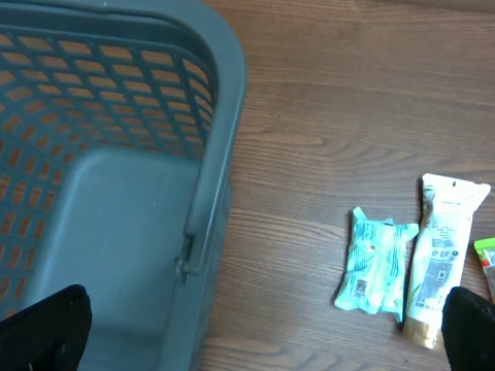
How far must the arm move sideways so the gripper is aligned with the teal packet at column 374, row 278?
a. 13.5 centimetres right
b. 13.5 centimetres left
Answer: a. 13.5 centimetres right
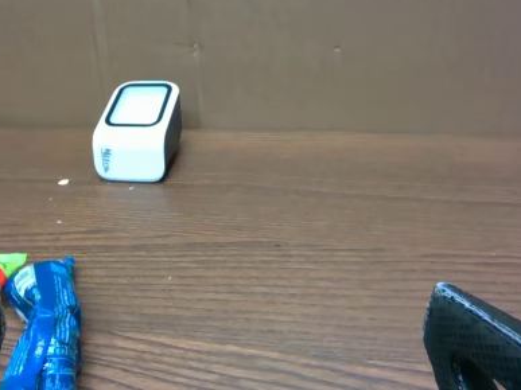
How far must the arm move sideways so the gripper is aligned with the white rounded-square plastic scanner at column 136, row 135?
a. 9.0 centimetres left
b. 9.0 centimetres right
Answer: a. 9.0 centimetres left
